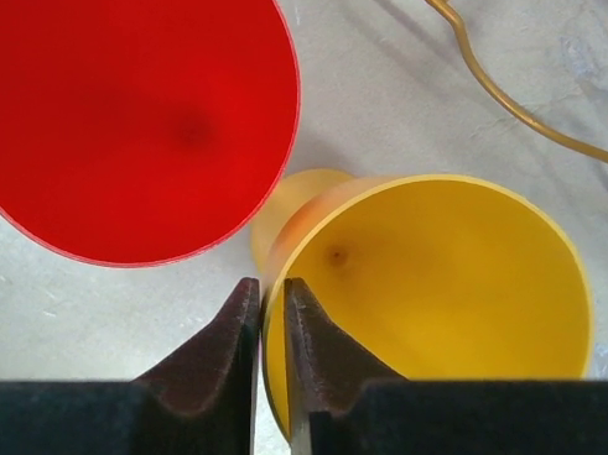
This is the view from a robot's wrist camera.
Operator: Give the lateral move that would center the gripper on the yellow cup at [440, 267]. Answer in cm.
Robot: 5.3 cm right
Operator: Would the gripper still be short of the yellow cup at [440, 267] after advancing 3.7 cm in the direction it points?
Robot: no
